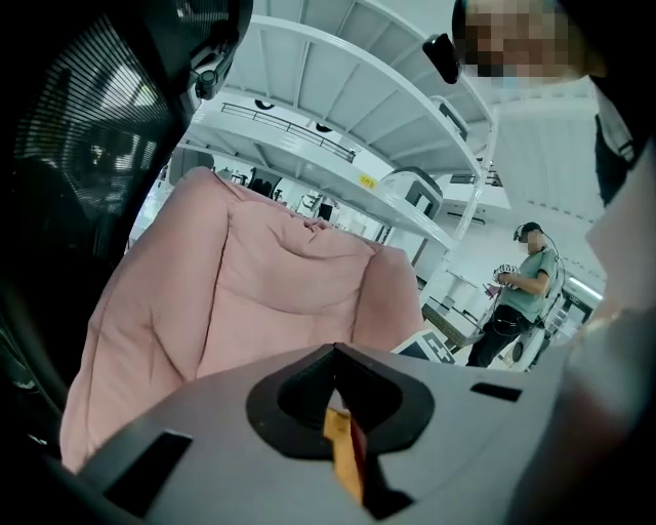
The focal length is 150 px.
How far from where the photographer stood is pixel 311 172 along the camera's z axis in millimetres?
683

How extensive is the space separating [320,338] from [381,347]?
0.152 metres

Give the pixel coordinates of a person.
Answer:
(518, 298)

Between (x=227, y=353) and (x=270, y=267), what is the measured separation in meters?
0.202

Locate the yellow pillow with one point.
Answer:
[340, 446]

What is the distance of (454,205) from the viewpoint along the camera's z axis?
11.192 ft

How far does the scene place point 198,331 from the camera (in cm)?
21.9

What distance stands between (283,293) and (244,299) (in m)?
0.084

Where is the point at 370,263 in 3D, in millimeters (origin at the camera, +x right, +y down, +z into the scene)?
(117, -2, 441)

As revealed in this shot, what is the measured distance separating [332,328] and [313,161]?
1.461 feet

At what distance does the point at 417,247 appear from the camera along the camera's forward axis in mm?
1204

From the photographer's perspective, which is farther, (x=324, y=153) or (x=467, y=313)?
(x=467, y=313)

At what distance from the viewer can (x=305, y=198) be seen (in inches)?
205.62

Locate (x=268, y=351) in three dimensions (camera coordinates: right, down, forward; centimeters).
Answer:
(-13.6, 19.1, 29.6)

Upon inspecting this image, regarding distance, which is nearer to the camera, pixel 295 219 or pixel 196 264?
pixel 196 264

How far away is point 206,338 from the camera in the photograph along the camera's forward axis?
0.792 feet

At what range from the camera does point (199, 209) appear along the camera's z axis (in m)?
0.224

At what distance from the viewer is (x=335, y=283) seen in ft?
1.217

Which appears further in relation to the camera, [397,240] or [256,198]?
[397,240]
